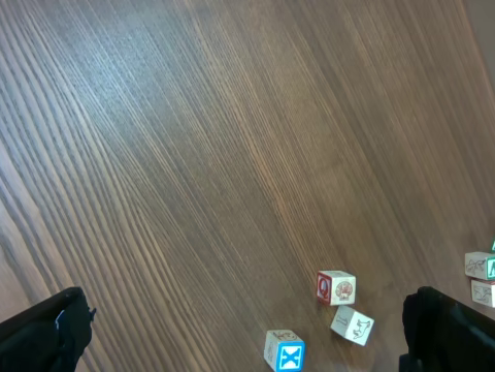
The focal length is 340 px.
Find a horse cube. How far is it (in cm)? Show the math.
Position in the image: (351, 323)
Endpoints: (335, 316), (369, 334)
Apparent size = √((369 - 335)² + (334 - 316)²) = 38 px
Real size ≈ 4.0 cm
Distance from the camera = focal length · real size / apparent size = 340 · 4.0 / 38 = 35.8 cm
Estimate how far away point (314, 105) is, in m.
0.377
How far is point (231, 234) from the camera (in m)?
0.342
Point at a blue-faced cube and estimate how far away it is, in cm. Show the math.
Position in the image: (285, 350)
Endpoints: (264, 350), (304, 350)
Apparent size = 304 - 264 = 40 px
Real size ≈ 4.1 cm
Distance from the camera = focal length · real size / apparent size = 340 · 4.1 / 40 = 34.8 cm
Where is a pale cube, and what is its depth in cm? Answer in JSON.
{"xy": [489, 290], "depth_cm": 43.8}
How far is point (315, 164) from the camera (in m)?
0.377
